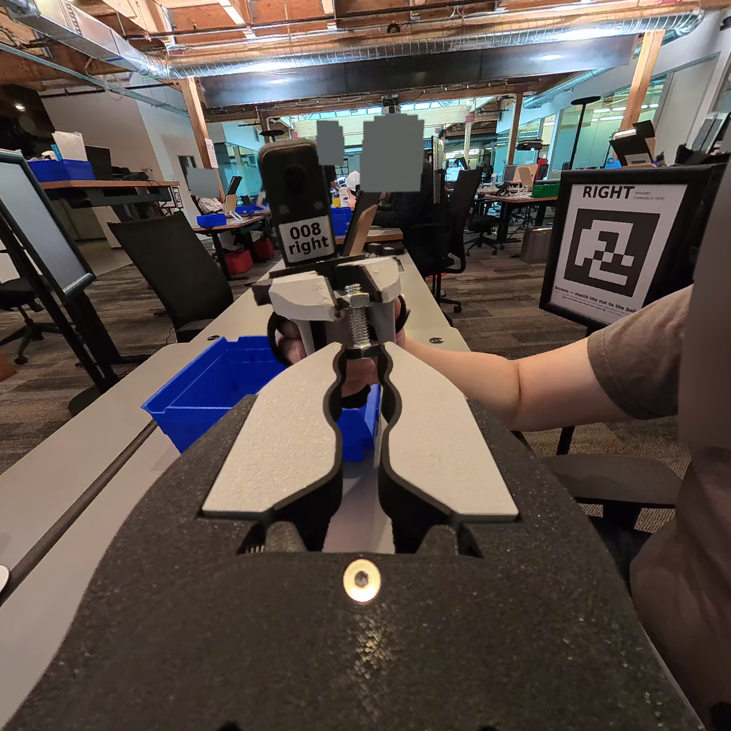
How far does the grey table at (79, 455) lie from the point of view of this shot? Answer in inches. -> approx. 18.4 inches
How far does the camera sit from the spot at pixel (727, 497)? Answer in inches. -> approx. 10.4 inches
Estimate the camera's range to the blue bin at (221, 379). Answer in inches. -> approx. 21.6 inches
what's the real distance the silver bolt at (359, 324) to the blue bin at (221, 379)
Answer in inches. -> approx. 19.6 inches
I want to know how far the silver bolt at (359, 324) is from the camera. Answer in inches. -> approx. 4.8 inches
